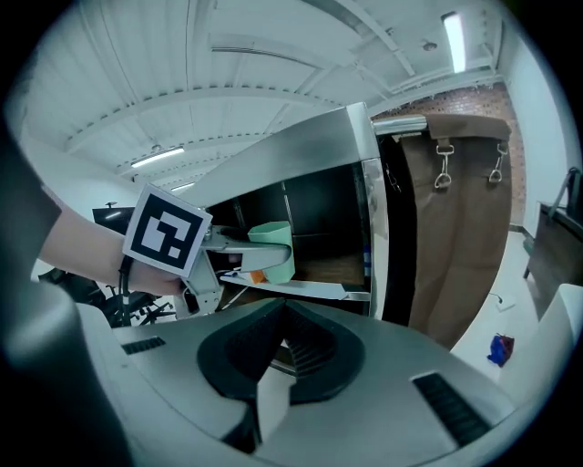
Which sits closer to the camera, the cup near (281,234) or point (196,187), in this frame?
cup near (281,234)

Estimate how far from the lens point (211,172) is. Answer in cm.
26.6

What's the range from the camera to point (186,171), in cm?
364.7

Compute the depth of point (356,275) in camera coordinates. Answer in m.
0.293

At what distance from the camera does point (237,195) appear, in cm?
25.5

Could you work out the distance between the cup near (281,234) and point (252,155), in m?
0.146

